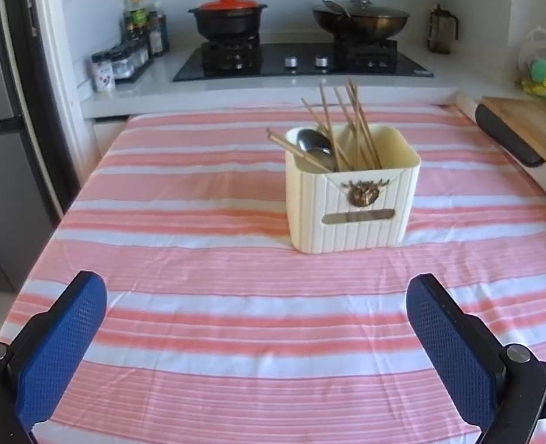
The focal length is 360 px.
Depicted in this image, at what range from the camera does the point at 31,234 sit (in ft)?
3.424

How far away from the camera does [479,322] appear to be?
0.085m

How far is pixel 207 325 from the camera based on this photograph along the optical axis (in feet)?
1.282

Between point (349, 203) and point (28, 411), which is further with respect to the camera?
point (349, 203)

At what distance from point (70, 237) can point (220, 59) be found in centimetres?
74.4

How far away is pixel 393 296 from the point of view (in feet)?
1.362

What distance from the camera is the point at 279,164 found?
0.652 metres

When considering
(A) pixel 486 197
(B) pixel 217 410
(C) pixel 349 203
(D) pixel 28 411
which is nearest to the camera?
(D) pixel 28 411

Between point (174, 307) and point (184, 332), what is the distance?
3.9 centimetres

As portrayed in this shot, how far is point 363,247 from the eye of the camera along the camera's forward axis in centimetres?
47.6

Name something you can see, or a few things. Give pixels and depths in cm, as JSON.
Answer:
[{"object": "red-lidded pot", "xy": [227, 16], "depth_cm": 92.5}, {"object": "wooden cutting board", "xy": [543, 131], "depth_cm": 59.1}, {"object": "pink-and-white striped tablecloth", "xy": [234, 312], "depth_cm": 40.5}, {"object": "metal spoon", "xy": [313, 144], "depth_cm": 49.1}, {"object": "cream ribbed utensil holder", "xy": [352, 196], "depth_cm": 41.9}, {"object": "wok", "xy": [361, 16], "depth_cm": 87.7}]

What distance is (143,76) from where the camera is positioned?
0.970m

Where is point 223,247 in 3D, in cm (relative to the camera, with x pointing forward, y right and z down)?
(48.8, -6.7, 3.5)

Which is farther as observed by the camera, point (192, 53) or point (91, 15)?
point (192, 53)

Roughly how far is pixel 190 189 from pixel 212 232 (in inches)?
4.79

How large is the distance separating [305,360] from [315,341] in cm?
2.6

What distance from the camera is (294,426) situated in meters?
0.297

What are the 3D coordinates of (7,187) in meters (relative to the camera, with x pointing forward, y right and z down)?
(0.925, -0.853, -0.082)
